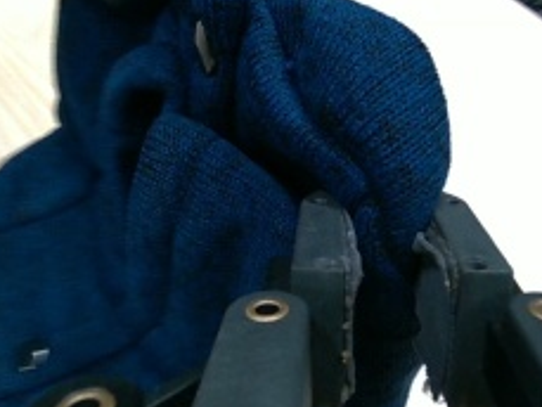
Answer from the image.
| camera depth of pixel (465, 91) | 345 mm |
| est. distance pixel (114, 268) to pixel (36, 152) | 83 mm |
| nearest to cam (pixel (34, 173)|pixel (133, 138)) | pixel (133, 138) |
